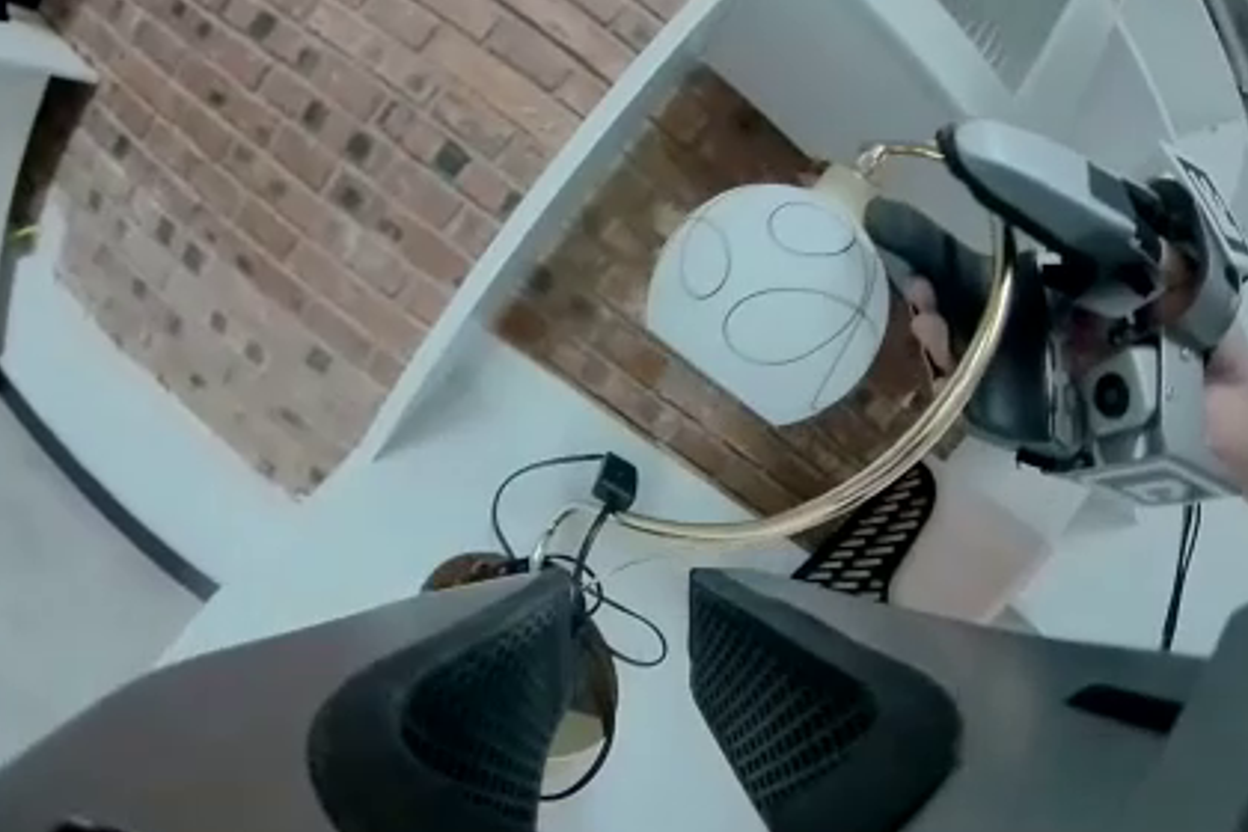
the globe est. width: 11.4 cm
